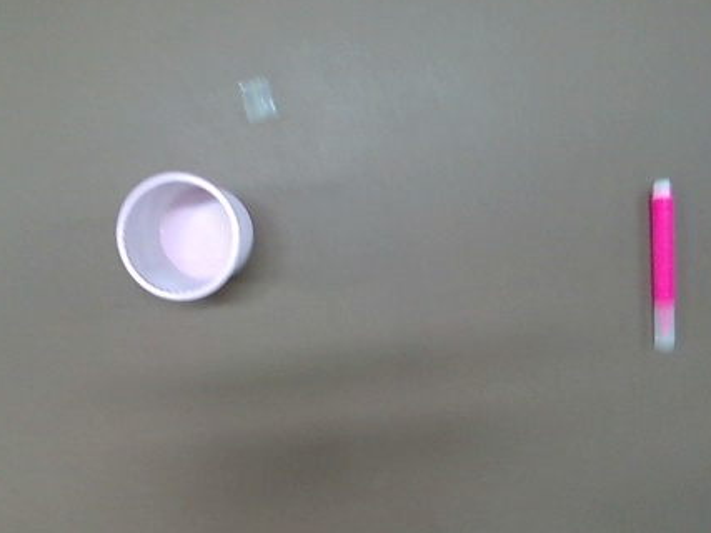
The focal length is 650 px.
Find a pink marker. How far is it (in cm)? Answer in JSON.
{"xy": [663, 214], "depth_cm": 50.8}
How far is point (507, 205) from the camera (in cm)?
52.5
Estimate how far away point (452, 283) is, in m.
0.541
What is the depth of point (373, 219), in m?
0.536
